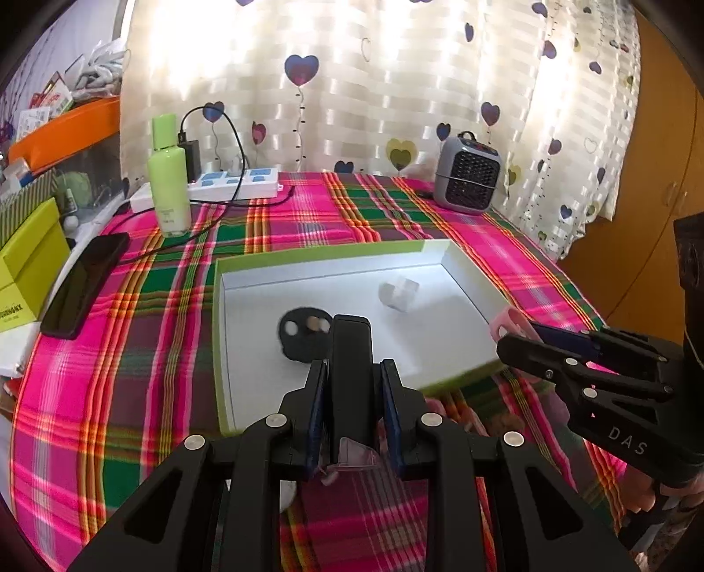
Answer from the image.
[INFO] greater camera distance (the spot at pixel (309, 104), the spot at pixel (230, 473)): the spot at pixel (309, 104)
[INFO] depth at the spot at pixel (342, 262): 0.252 m
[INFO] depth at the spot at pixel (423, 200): 0.454 m
